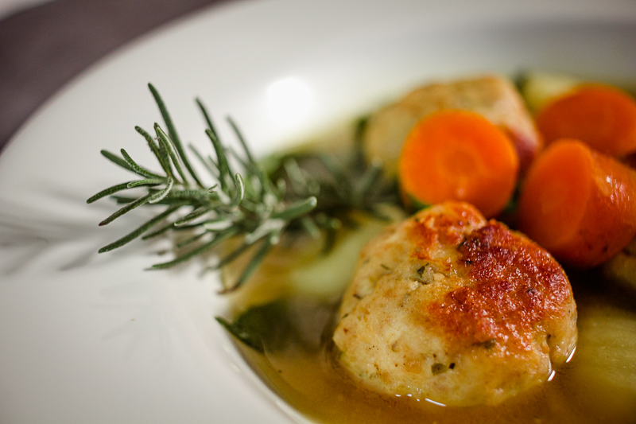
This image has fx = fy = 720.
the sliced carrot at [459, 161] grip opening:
0.9 in.
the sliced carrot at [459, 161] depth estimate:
5.8 in.
